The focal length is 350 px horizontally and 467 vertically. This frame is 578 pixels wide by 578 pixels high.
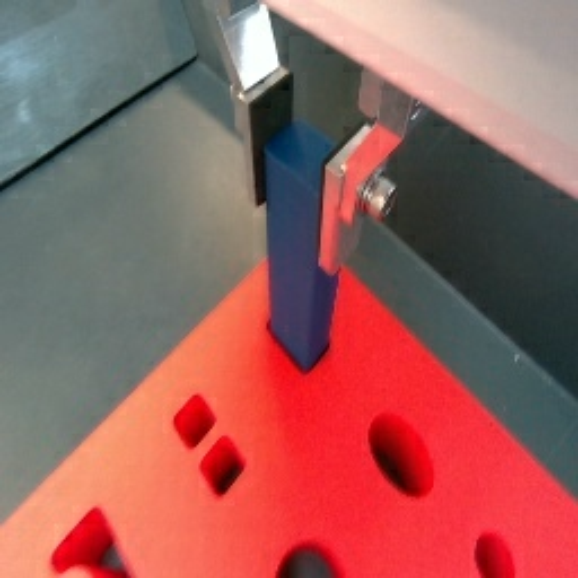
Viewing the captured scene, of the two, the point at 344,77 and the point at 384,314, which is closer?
the point at 384,314

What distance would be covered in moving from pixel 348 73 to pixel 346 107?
0.021 m

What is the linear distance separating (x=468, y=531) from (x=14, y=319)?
327mm

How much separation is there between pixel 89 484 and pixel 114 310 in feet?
0.400

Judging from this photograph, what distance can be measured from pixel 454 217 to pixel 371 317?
0.101 m

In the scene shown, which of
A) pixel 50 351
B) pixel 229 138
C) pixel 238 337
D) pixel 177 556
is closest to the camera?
pixel 177 556

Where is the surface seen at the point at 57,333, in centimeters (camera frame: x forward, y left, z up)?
(27.0, 17.4, -2.6)

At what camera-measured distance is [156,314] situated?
27.6 cm

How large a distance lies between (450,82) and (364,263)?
229mm

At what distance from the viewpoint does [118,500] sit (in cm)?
17.6

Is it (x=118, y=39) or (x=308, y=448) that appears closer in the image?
(x=308, y=448)

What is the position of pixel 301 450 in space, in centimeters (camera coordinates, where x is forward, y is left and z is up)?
(18.4, -1.0, -6.4)

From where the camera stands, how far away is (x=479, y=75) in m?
0.066

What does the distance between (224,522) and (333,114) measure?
25.3 centimetres

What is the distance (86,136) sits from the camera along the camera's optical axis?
0.364m

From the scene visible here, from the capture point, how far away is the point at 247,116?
12.6 centimetres

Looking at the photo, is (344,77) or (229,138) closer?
(344,77)

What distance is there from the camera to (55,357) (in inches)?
10.29

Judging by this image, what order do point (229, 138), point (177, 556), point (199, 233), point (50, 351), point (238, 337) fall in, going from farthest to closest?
point (229, 138) > point (199, 233) > point (50, 351) > point (238, 337) > point (177, 556)

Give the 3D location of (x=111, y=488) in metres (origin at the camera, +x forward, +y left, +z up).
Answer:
(0.178, 0.087, -0.076)

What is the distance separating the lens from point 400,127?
0.105m

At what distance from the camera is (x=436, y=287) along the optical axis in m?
0.285

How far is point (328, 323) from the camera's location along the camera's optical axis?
190 millimetres
